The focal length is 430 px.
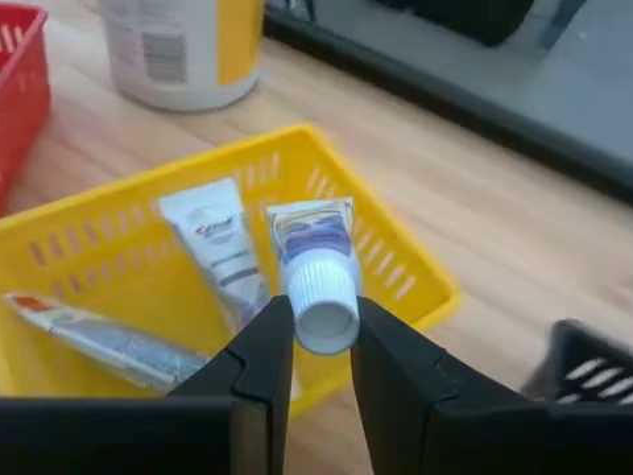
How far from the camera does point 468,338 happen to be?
22.2 cm

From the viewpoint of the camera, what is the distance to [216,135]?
0.912 feet

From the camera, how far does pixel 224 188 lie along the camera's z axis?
0.20 meters

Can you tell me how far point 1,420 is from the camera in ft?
0.10

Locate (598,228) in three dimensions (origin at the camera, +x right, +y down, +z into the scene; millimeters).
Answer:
(181, -5, 288)

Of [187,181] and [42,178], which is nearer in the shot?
[187,181]

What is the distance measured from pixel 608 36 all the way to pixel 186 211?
225.8cm

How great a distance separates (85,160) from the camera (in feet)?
0.81

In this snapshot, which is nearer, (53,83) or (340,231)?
(340,231)

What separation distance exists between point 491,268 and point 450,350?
63 millimetres

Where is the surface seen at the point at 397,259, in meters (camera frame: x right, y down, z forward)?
(0.034, 0.009, 0.183)

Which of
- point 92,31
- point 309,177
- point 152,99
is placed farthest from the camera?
point 92,31

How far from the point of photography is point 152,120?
0.28 metres

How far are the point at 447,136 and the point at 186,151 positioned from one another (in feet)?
0.61

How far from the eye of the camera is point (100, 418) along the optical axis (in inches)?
1.29

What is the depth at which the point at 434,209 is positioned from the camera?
27.3 centimetres

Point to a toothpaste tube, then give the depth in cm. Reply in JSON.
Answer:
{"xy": [313, 264], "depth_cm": 10.4}

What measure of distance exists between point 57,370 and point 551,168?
32.5 cm
